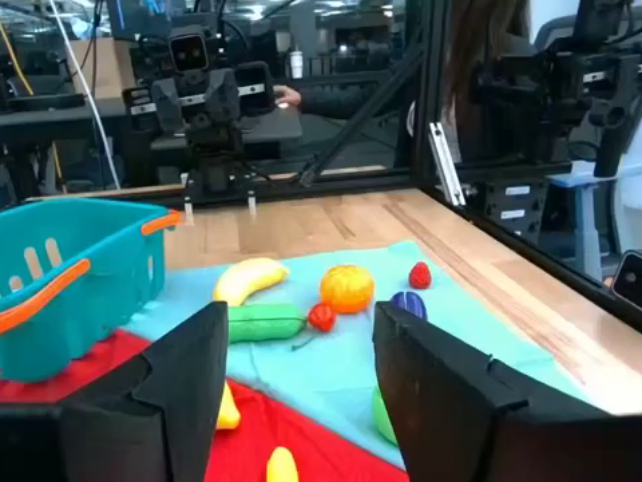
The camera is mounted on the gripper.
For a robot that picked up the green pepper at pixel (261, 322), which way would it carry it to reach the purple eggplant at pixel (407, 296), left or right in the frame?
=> right
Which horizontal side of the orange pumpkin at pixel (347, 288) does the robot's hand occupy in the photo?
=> left
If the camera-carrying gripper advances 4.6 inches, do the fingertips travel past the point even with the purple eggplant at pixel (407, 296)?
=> no
